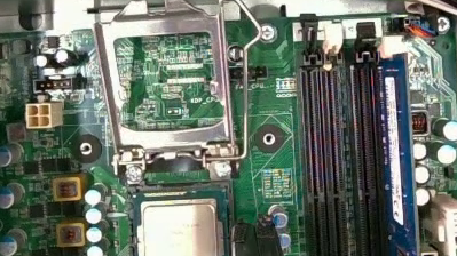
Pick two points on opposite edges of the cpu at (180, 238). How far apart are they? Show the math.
Real span ≈ 3.1 cm
Edges: (138, 241), (216, 237)
Span in the image = √((216 − 138)² + (241 − 237)²) = 78 px
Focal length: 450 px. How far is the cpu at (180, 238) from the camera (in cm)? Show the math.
Distance = focal length × real span / span in the image = 450 × 3.1 / 78 = 17.9 cm
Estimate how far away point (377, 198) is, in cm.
18.0
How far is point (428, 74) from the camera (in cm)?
18.8
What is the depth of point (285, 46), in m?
0.188
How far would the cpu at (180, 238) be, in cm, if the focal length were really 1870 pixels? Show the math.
Distance = focal length × real span / span in the image = 1870 × 3.1 / 78 = 74.3 cm
